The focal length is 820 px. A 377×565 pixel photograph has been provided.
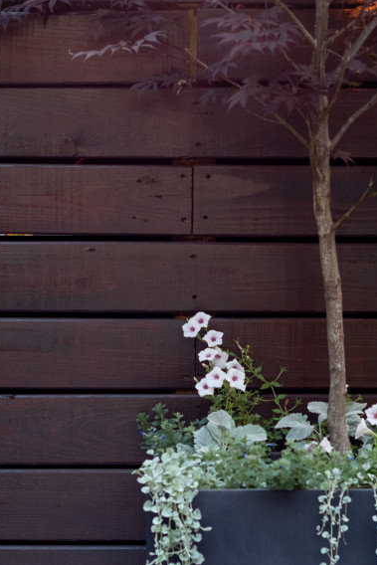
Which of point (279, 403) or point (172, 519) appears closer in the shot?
point (172, 519)

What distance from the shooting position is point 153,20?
90.2 inches

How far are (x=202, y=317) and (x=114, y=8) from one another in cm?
94

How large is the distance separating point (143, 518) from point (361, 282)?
3.13 ft

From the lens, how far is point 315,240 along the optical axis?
7.98 ft

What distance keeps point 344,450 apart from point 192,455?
1.28 ft

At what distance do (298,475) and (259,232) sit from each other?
796mm

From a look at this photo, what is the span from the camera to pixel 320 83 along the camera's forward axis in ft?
6.63

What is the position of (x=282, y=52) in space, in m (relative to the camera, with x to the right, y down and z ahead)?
(0.24, -0.59, 2.07)

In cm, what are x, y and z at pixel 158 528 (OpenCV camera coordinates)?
(-7, 56, 189)

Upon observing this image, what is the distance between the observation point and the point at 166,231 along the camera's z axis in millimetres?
2443

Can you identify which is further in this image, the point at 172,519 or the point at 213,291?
the point at 213,291

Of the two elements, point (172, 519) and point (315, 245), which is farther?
point (315, 245)

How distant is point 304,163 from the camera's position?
2430mm

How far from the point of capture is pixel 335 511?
6.23 ft

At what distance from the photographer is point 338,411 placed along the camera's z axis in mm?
2100

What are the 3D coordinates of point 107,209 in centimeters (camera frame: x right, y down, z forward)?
(-24, -22, 245)

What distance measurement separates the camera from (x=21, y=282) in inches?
96.6

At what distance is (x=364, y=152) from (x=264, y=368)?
27.9 inches

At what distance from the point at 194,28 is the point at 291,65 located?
334 mm

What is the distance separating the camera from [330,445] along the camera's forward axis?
2.08m
